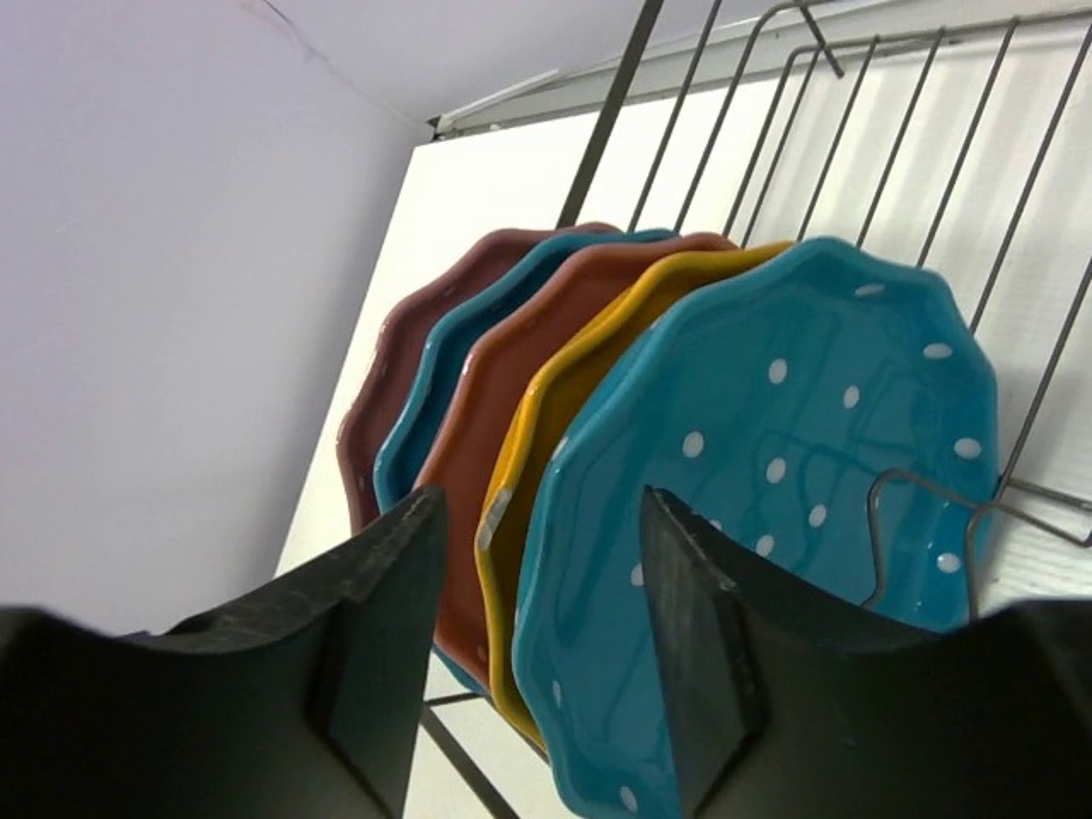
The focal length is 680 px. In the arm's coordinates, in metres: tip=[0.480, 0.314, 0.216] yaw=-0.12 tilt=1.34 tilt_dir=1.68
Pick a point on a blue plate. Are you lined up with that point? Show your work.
Blue plate: pixel (828, 367)
Spot straight below the gripper: (872, 588)
Offset right in the image ≈ 0.036 m, ignoring height (the point only appears left of the landing spot because of the viewpoint)
Offset up in the image ≈ 0.053 m
Image right, in the arm's axes = (cos(yaw), sin(yaw)) = (cos(-0.12), sin(-0.12)) = (0.993, -0.120)
Image up, in the arm's axes = (-sin(yaw), cos(yaw)) = (0.120, 0.993)
Move = offset right × image right + offset up × image up = 0.036 × (0.993, -0.120) + 0.053 × (0.120, 0.993) = (0.042, 0.048) m
New position = tip + move = (0.480, 0.314) + (0.042, 0.048) = (0.522, 0.362) m
Distance to move = √(0.042² + 0.048²) = 0.064 m
Lined up (within 0.02 m)? 0.064 ≥ 0.02, so no
